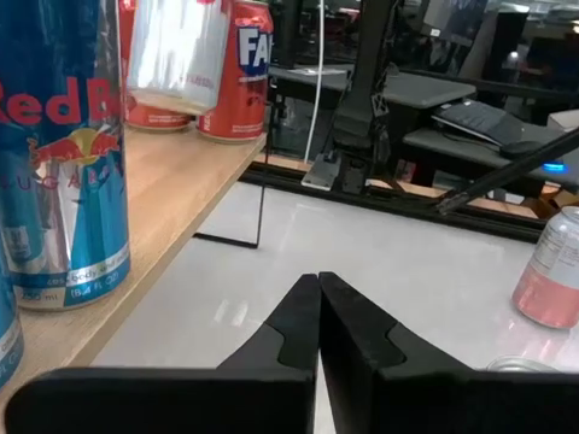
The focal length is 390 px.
the surface at (3, 199) depth - 4.9 inches.
real distance the surface at (492, 135) to the surface at (3, 199) - 39.7 inches.
the surface at (222, 93) observed depth - 13.5 inches.
